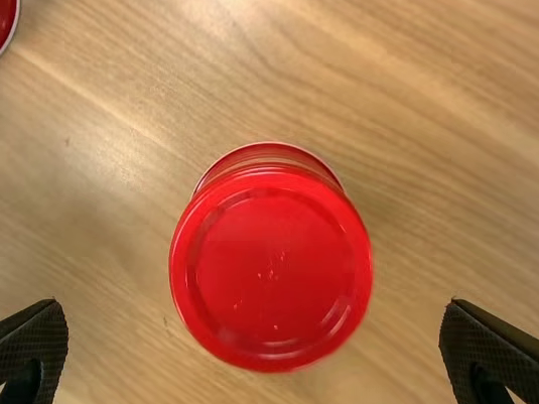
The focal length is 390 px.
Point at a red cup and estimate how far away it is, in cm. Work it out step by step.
Pixel: (272, 259)
Opposite edges: (177, 304), (357, 214)
Size in the image = √((357 − 177)² + (304 − 214)²) = 201 px
Physical size ≈ 6.0 cm
Depth = focal length × physical size ÷ size in the image = 390 × 6.0 ÷ 201 = 11.6 cm
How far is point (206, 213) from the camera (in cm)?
11.7
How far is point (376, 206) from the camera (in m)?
0.225
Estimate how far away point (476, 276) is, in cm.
22.3
